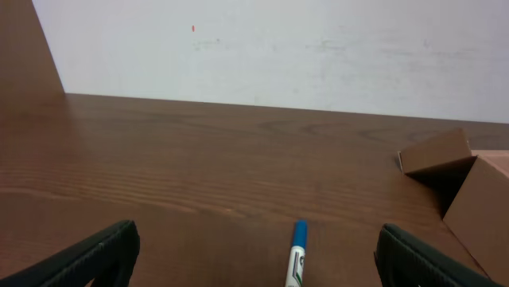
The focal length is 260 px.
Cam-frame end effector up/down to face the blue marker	down
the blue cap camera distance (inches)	12
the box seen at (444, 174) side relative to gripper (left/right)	right
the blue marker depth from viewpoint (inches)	11
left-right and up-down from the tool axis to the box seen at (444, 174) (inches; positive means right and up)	[10, -5]
